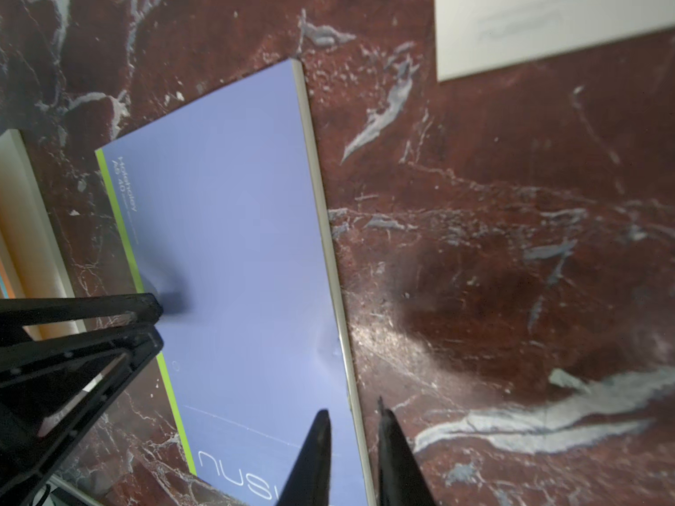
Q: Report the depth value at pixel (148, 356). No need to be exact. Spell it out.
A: Fifteen centimetres
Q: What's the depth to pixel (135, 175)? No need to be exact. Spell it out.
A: Eighteen centimetres
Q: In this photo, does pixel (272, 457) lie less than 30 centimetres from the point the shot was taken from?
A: Yes
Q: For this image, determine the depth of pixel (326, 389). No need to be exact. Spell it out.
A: Fourteen centimetres
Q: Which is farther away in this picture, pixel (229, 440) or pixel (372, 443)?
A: Pixel (229, 440)
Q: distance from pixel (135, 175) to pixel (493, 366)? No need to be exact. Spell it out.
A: Twenty centimetres
